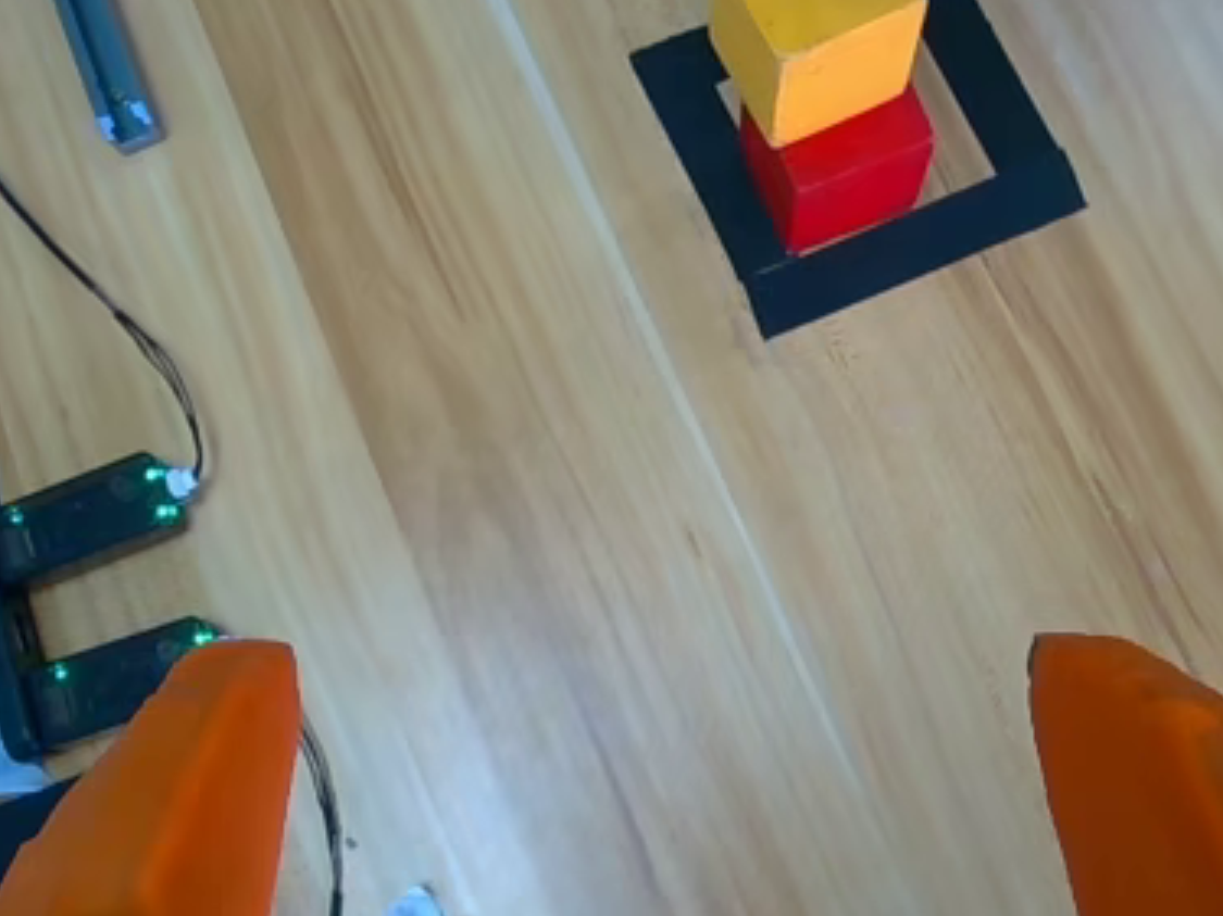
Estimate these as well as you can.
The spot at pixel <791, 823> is 0.0cm above the table.
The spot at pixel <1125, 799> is 23.0cm above the table.
